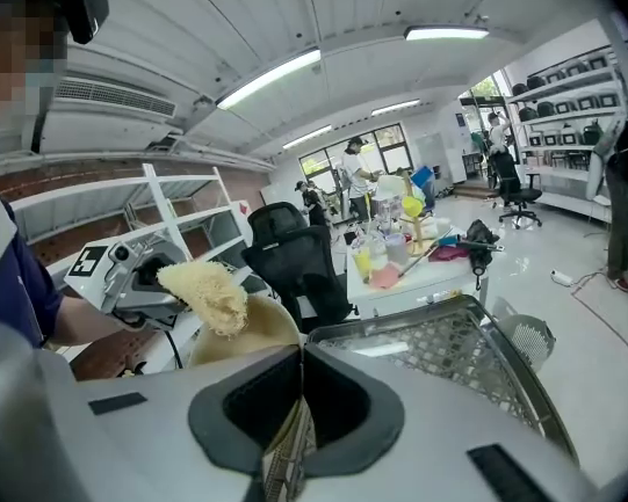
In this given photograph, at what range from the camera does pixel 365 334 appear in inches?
21.85

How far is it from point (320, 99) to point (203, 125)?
6.733 ft

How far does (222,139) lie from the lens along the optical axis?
2.686m

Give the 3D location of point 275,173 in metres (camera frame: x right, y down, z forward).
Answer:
(-1.053, -2.191, 4.642)

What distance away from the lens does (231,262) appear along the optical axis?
91.78 inches

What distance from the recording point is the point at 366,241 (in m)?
0.738

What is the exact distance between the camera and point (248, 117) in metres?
2.413

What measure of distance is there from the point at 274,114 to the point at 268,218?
9.731 ft

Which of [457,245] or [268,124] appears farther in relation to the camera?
[268,124]

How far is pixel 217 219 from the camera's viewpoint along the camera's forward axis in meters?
2.147

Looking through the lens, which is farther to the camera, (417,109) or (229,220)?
(417,109)

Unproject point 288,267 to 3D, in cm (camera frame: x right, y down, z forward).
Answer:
(-13.2, 8.4, 89.7)

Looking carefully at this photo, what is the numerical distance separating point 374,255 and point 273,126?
3.676 meters

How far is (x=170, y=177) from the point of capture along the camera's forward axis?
4.053 feet

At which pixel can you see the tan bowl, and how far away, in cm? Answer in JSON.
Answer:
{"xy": [251, 325], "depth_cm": 13.0}

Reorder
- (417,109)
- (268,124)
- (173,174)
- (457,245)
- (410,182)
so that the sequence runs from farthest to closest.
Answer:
(417,109) → (268,124) → (173,174) → (410,182) → (457,245)

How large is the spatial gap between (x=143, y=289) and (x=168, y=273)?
4.5 centimetres

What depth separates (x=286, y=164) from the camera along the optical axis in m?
4.532
